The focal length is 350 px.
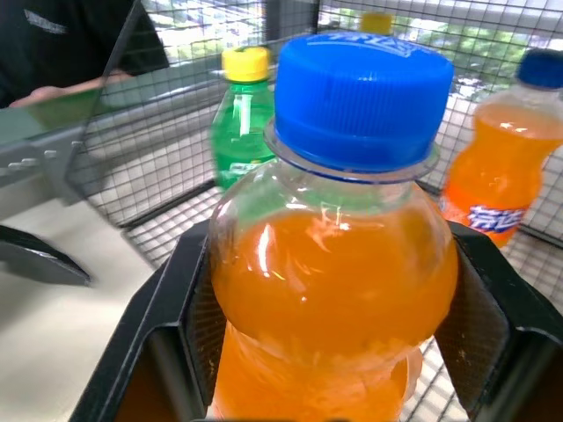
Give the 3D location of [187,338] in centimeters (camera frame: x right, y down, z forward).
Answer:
(-1.6, 2.3, 6.2)

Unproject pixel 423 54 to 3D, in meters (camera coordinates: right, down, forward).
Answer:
(0.026, -0.028, 0.062)

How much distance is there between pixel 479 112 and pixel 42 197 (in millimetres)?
377

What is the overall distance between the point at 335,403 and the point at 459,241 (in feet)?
0.16

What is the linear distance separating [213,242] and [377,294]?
0.116 feet

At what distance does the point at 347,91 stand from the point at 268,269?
34mm

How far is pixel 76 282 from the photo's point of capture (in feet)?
0.60

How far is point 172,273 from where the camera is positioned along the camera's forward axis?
0.226 ft

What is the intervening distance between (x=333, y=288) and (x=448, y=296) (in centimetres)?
2.5

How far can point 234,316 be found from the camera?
7.1 cm

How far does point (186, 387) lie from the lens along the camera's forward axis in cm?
6.5

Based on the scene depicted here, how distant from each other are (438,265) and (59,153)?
0.35 m

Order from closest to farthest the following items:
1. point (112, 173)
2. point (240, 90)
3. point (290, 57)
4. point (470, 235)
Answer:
point (290, 57) → point (470, 235) → point (240, 90) → point (112, 173)

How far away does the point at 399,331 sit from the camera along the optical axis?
66mm

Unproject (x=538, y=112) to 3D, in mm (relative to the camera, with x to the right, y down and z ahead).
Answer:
(162, -60, 213)

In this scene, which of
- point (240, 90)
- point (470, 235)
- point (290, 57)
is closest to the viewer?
point (290, 57)

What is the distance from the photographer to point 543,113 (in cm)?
21.2

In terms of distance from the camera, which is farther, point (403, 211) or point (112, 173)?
point (112, 173)

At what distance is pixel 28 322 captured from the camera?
24.1 cm

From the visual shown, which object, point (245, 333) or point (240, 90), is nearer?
point (245, 333)

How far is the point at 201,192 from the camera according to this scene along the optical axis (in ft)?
1.21

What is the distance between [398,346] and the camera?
0.07 meters
